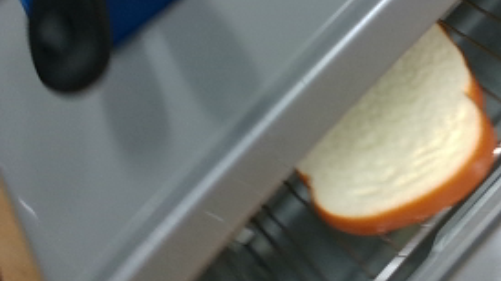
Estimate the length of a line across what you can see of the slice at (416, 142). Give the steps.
Actual size ≈ 9.7 cm
Opposite edges: (334, 225), (476, 83)
Size in the image = √((476 - 334)² + (225 - 83)²) = 201 px
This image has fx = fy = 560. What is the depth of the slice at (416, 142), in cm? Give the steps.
Distance from the camera = focal length · actual size / size in the image = 560 · 9.7 / 201 = 27.0 cm
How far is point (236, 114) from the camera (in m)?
0.201
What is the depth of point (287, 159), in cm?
20.6
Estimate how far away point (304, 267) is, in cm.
35.3
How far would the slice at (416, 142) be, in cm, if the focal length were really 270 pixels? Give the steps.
Distance from the camera = focal length · actual size / size in the image = 270 · 9.7 / 201 = 13.0 cm
